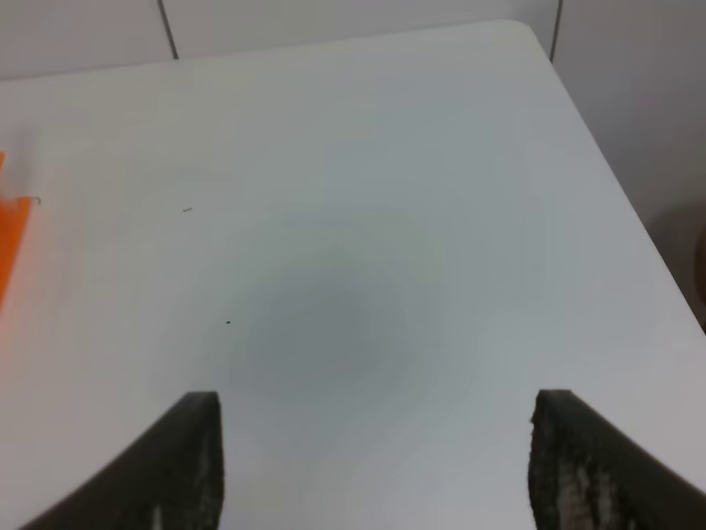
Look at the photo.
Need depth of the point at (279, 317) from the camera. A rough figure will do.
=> ~460 mm.
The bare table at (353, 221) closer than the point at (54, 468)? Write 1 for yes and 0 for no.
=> 0
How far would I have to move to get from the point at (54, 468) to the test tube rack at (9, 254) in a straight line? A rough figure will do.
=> ~192 mm.
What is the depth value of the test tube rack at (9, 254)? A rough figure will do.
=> ~513 mm.
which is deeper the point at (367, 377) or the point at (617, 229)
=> The point at (617, 229).
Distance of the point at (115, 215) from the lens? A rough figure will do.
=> ~542 mm.
